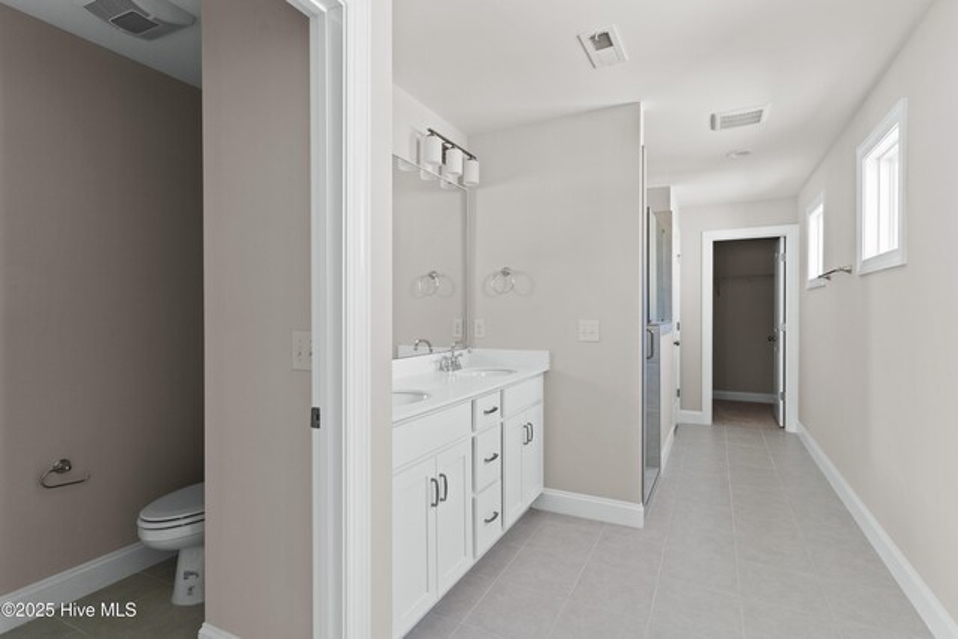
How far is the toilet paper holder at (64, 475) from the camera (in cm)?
213.5
